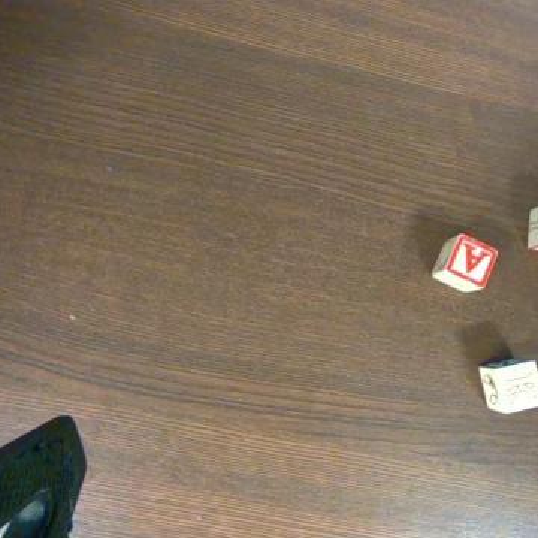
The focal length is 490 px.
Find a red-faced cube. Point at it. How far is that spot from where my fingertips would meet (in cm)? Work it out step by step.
Where the fingertips would meet: pixel (319, 442), depth ≈ 9.5 cm
Red-faced cube: pixel (464, 268), depth ≈ 33.2 cm
Forward = object depth − fingertip depth = 33.2 − 9.5 = 23.7 cm
Right of the fingertips ≈ 9.7 cm
Down from the fingertips ≈ -3.5 cm
Distance = √(forward² + right² + down²) = √(23.7² + 9.7² + (-3.5)²) = 25.8 cm
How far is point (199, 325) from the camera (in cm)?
33.9
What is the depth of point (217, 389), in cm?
33.4
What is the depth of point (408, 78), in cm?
38.3
